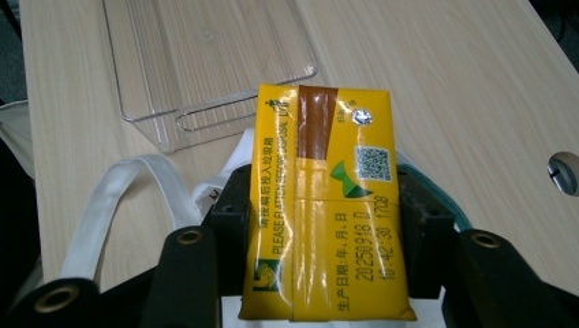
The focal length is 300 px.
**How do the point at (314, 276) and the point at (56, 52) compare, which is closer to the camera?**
point at (314, 276)

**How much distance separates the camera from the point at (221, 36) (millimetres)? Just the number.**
337

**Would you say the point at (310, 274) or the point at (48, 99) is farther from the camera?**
point at (48, 99)

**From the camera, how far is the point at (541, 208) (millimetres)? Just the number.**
302

